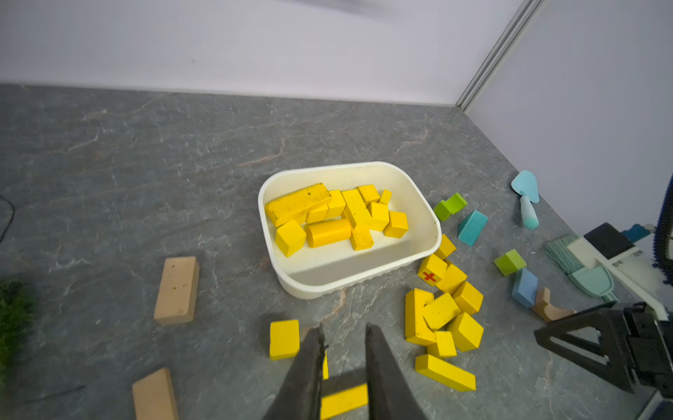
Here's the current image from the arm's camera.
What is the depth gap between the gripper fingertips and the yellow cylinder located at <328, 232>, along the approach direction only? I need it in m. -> 0.218 metres
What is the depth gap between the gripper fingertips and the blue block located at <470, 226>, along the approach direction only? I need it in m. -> 0.305 metres
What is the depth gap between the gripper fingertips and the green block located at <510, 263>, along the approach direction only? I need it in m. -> 0.254 metres
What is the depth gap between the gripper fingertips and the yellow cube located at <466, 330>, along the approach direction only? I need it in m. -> 0.142 metres
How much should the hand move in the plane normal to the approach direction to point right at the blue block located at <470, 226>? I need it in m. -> Right: 0.239 metres / down: 0.136 metres
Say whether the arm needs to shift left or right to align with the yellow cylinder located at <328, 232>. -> Left
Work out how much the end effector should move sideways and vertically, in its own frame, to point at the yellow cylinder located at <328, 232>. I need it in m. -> Left: 0.015 metres / down: 0.091 metres
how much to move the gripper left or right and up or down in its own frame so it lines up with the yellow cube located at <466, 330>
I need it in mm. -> Right: 164 millimetres / down: 183 millimetres
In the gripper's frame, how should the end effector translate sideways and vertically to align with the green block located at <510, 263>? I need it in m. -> Right: 0.290 metres / down: 0.173 metres
